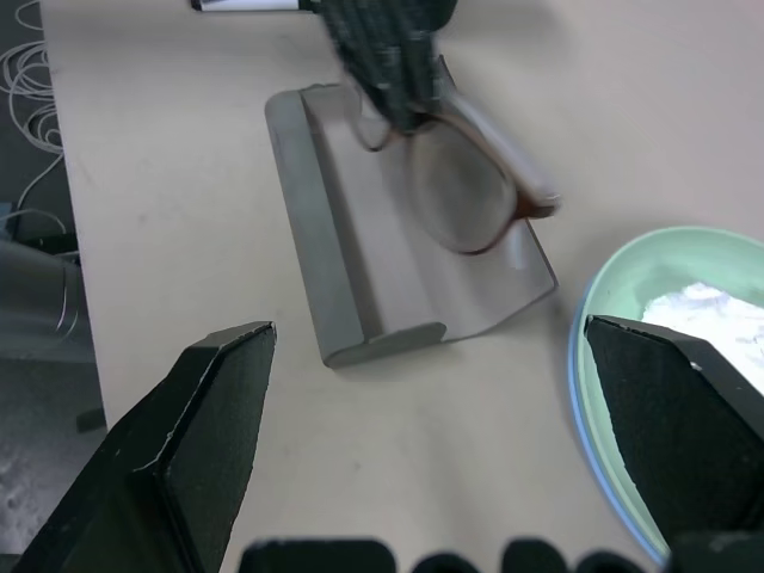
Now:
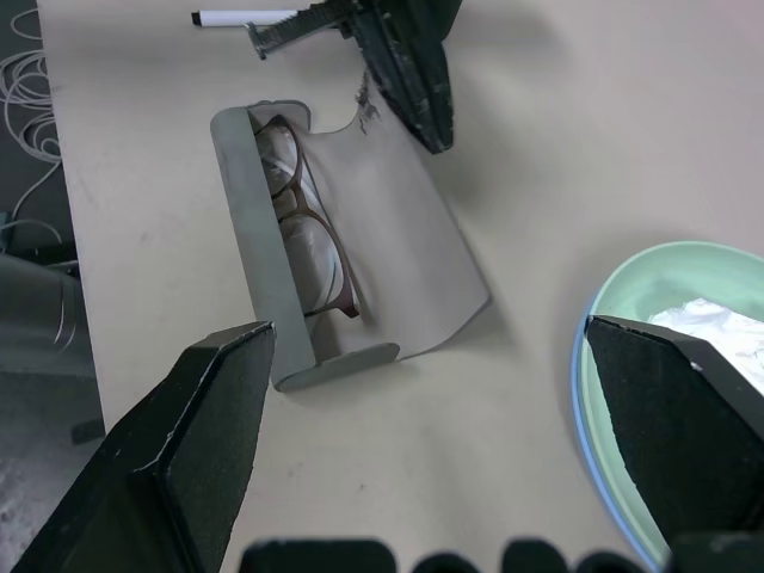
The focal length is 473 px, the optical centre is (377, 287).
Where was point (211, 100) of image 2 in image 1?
[210, 85]
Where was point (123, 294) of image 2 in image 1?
[121, 275]
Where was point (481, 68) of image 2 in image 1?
[482, 53]
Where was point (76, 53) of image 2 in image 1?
[75, 37]
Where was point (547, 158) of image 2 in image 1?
[547, 143]
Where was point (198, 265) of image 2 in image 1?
[196, 248]
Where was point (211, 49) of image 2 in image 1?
[210, 34]
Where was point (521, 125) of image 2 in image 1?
[521, 111]
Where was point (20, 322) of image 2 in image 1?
[23, 308]
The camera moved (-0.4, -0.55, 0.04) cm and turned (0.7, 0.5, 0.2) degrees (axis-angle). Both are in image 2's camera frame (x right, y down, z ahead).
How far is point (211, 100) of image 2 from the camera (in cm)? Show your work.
Match in image 1: (210, 85)
Lens distortion: small
Corrected for the turn = (210, 85) rotated by (-0.7, -0.5, -0.2) degrees = (206, 92)
Disparity in y = 92 − 100 = -8 px, too small to triangulate
Depth ≈ 28.6 cm
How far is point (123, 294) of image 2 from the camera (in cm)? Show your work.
Match in image 1: (121, 275)
Lens distortion: small
Corrected for the turn = (121, 275) rotated by (-0.7, -0.5, -0.2) degrees = (116, 282)
Disparity in y = 282 − 294 = -12 px
Pixels from centre = 282 − 287 = -5 px
Depth = (focal length × move down − pixels from centre × move ahead) / disparity = (473 × (-0.55) − (-5) × 0.04) / (-12) = (-260.15 − (-0.2)) / (-12) = -259.95 / (-12) = 21.7 cm
